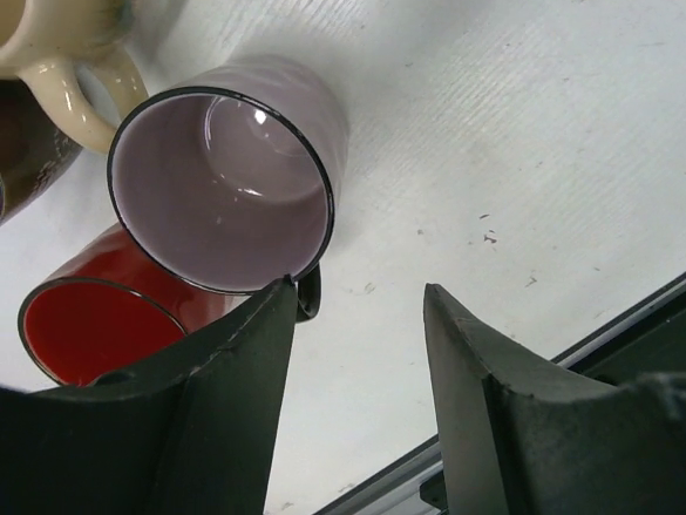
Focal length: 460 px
- Euclidean distance to the gripper's fingertips: which is larger, that of the dark mug at (38, 151) or that of the tan mug at (68, 4)? Name the object.
= dark mug
- Which way sideways should the red mug at (110, 309) move so that it sits halfway across the photo horizontally?
= right
- Tell me whether the red mug at (110, 309) needs to go down or up in the image to reach the dark mug at (38, 151).
= up
- Thinking about the tan mug at (68, 4), would the red mug at (110, 309) need to go farther away from the camera or closer to the camera to end up in the same spot?
= closer
